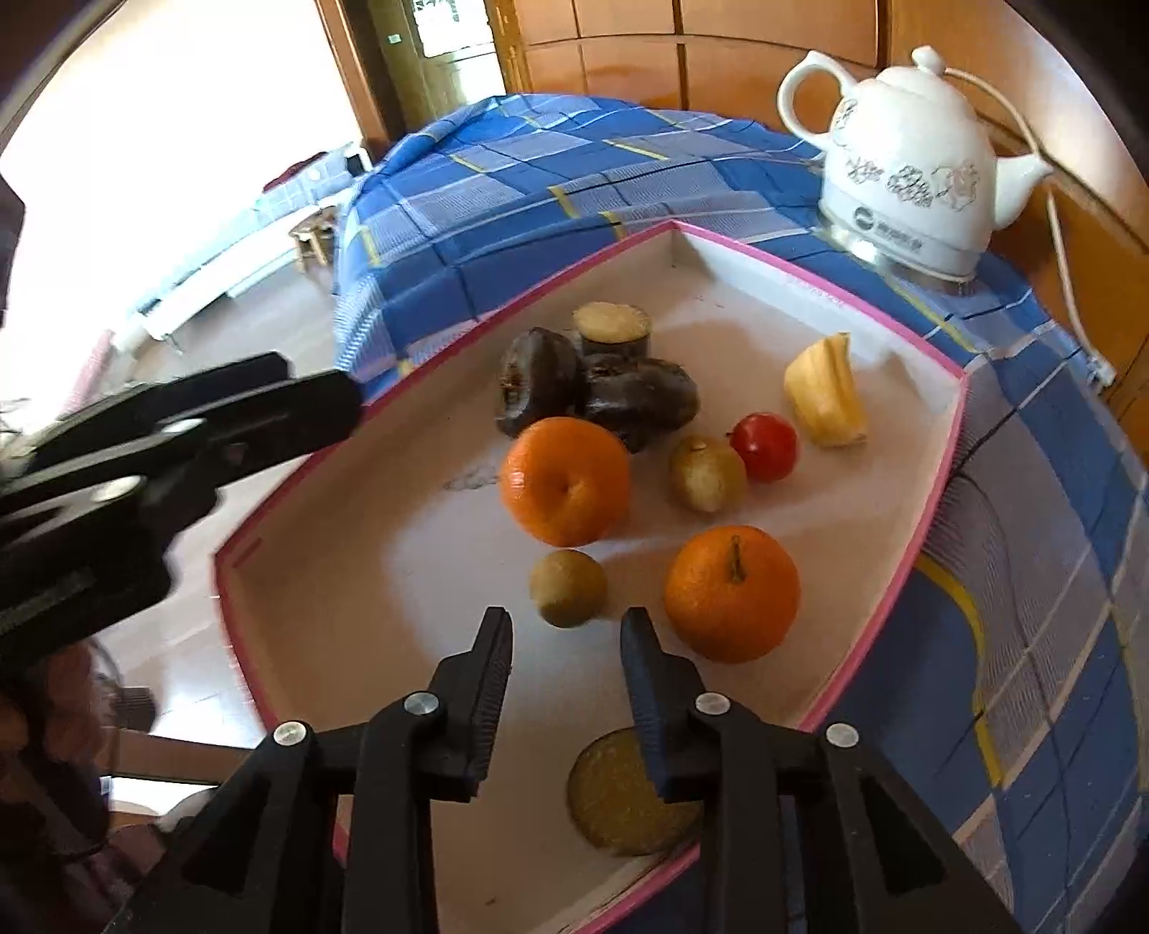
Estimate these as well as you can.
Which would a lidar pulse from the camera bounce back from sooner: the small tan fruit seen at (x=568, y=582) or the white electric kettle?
the small tan fruit

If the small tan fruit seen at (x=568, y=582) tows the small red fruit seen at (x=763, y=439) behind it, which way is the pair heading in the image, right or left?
left

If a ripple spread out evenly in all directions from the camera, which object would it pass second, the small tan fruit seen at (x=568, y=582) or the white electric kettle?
the white electric kettle

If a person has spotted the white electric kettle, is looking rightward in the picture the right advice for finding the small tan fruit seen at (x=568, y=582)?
no

